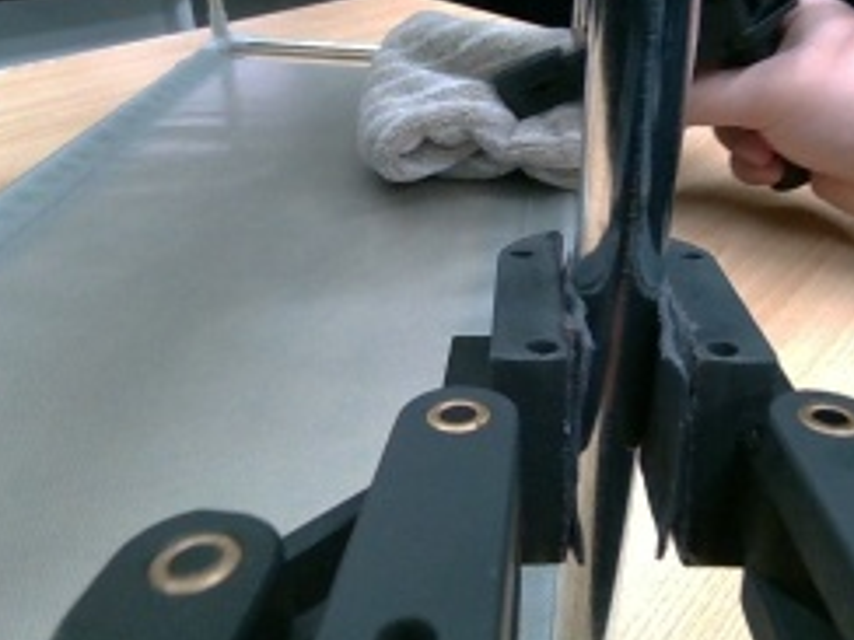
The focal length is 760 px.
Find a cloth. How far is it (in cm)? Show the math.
Pixel: (439, 127)
Endpoints: (467, 176), (474, 22)
Size in the image = √((474 - 467)² + (176 - 22)²) = 154 px
True size ≈ 7.9 cm
Distance from the camera = focal length × true size / size in the image = 760 × 7.9 / 154 = 39.0 cm
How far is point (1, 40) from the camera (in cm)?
157.7
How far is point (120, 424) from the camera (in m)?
0.24
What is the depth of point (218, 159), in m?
0.41
